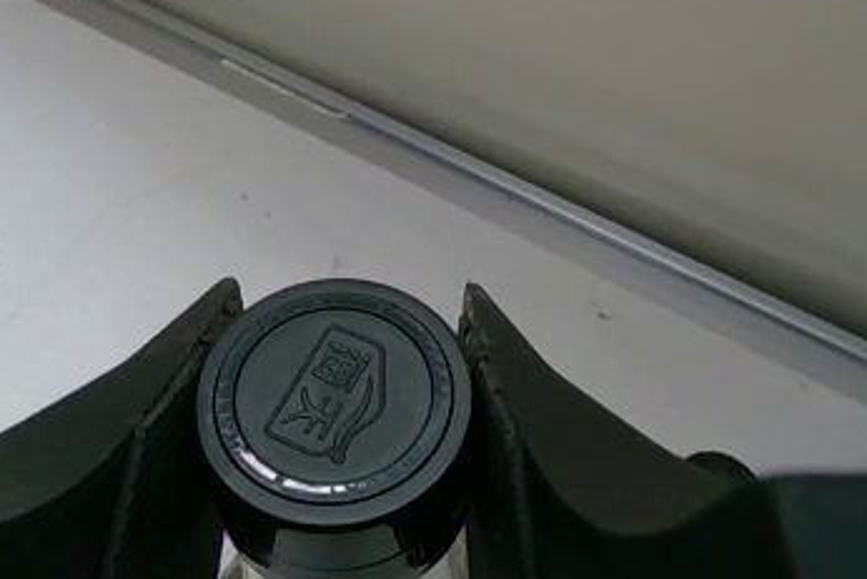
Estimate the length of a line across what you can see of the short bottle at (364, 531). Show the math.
Actual span ≈ 2.6 cm
Edge pixels: (229, 531), (462, 531)
Apparent span = 462 − 229 = 233 px
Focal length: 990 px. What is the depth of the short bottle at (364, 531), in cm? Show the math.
Depth = focal length × actual span / apparent span = 990 × 2.6 / 233 = 11.0 cm
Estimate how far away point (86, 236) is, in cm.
50.6
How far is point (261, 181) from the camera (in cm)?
53.3
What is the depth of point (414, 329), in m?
0.112
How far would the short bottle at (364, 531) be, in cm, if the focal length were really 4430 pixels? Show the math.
Depth = focal length × actual span / apparent span = 4430 × 2.6 / 233 = 49.4 cm
